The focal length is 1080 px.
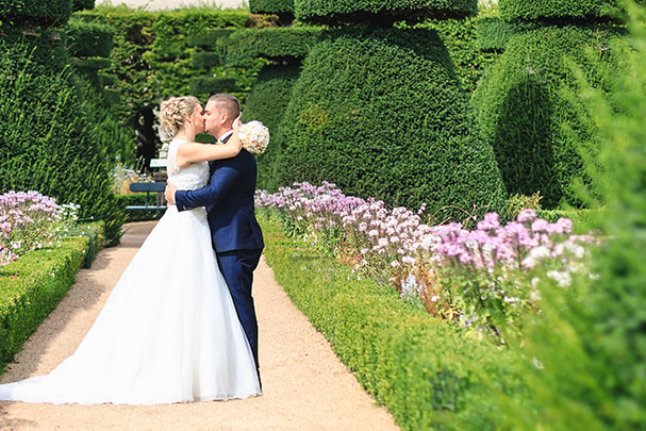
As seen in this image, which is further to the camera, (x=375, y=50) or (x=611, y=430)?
(x=375, y=50)

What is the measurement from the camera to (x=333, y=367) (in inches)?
293

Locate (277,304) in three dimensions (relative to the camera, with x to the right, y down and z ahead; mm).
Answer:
(-433, 830, 10191)

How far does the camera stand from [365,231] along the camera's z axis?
32.1ft

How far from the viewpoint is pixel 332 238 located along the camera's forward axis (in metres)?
10.7

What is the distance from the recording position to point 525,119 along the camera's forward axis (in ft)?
48.0

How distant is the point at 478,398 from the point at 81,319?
5289mm

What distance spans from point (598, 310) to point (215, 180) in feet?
12.8

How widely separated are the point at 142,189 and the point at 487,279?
1227 centimetres

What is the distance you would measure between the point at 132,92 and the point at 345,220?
17.8 meters

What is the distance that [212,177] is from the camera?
6604mm

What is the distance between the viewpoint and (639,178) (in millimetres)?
2861

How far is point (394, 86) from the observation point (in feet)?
39.3

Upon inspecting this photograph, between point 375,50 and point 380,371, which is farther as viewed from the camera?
point 375,50

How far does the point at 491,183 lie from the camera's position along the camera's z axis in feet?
39.2

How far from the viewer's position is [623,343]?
9.04ft

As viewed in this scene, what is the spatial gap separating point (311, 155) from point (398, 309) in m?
5.27

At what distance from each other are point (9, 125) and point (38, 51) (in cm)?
102

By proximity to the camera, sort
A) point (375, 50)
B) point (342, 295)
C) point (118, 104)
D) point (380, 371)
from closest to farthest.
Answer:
1. point (380, 371)
2. point (342, 295)
3. point (375, 50)
4. point (118, 104)

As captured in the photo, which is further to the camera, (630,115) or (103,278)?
(103,278)

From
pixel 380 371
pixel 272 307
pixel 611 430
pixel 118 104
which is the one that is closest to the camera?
pixel 611 430

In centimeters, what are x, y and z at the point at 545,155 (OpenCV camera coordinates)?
(289, -79, 1462)

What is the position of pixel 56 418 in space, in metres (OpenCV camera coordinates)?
(-1.48, 1.14, 6.01)
